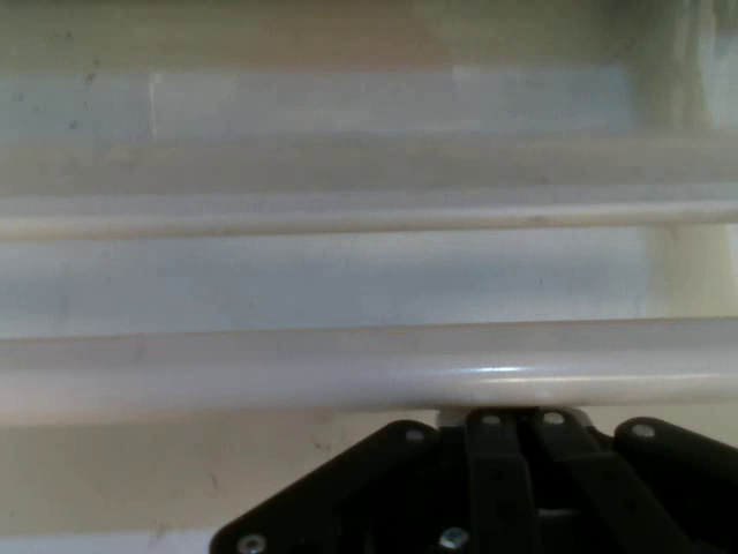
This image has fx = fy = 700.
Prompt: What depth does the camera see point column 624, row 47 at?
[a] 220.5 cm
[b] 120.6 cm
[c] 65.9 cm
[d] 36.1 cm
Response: [d] 36.1 cm

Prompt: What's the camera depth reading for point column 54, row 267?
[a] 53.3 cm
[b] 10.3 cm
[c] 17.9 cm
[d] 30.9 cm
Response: [d] 30.9 cm

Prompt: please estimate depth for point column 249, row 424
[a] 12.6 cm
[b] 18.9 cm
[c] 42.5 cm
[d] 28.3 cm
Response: [d] 28.3 cm

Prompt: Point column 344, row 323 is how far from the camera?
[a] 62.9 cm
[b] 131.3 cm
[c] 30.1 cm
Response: [c] 30.1 cm

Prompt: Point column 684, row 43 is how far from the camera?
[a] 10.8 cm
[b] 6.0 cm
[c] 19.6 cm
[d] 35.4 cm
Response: [d] 35.4 cm

